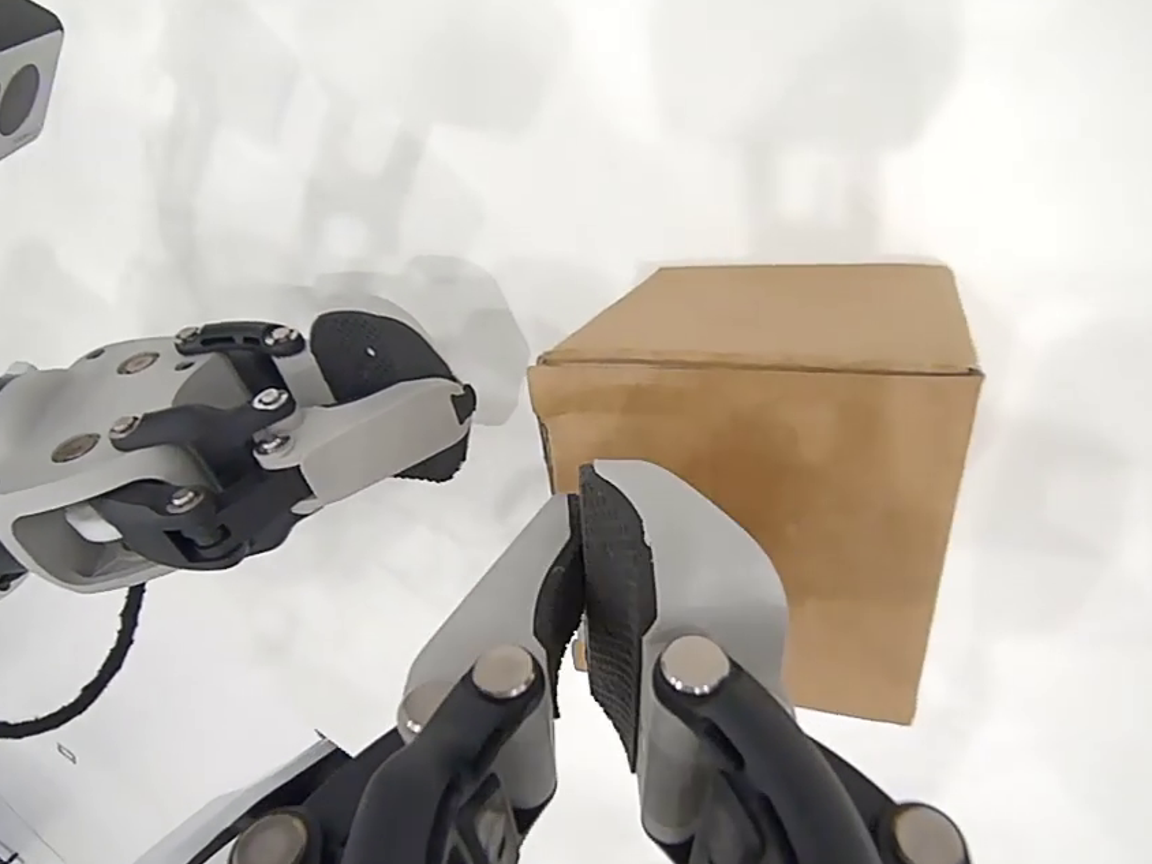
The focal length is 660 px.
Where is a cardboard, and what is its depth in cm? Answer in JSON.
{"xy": [818, 399], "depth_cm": 12.2}
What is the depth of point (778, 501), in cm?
12.9
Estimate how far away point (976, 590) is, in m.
0.213
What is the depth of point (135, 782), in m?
2.423
